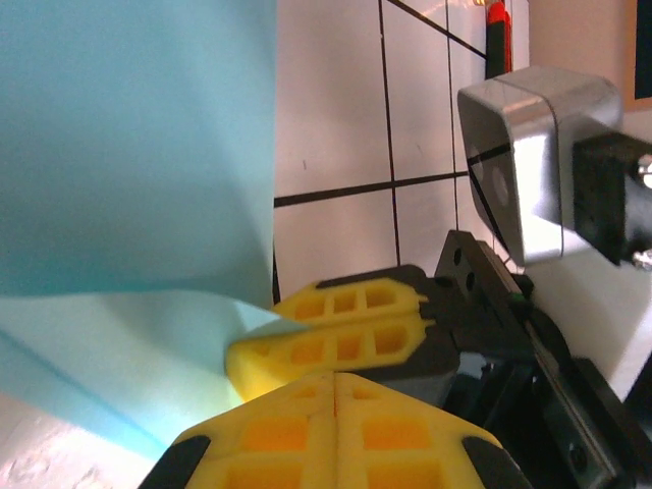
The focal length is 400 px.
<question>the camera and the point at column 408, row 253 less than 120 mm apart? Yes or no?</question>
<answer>no</answer>
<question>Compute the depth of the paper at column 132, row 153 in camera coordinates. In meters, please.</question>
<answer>Looks like 0.108 m.</answer>
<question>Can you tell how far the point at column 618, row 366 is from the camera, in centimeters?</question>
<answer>Around 10.3 cm.</answer>
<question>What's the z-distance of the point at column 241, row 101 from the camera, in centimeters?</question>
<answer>13.7 cm from the camera.</answer>
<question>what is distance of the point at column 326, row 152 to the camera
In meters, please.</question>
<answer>Around 0.175 m.</answer>
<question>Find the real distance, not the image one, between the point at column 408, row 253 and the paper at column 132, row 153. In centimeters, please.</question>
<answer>Around 17.0 cm.</answer>
